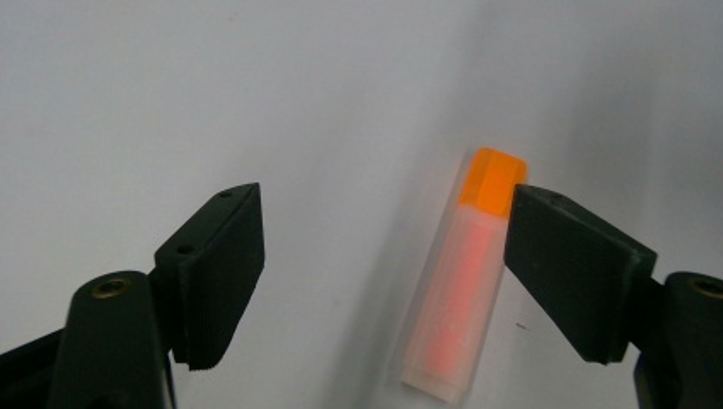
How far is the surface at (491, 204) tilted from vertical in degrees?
86
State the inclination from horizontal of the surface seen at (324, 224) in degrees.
0
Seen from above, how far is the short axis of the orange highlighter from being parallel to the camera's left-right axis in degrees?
18
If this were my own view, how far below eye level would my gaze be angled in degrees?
66
